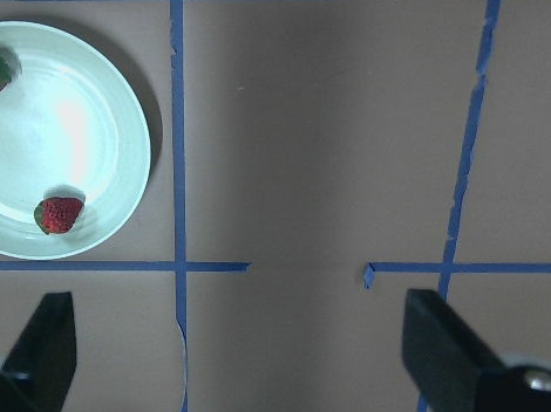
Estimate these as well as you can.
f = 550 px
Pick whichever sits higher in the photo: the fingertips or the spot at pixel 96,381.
the fingertips
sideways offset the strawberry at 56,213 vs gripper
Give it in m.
left by 0.133 metres
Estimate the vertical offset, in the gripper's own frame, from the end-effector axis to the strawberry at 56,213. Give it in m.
down by 0.055 metres
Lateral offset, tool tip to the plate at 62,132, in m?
left by 0.129 metres
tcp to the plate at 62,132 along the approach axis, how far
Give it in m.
approx. 0.295 metres
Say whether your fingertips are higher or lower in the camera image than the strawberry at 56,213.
lower
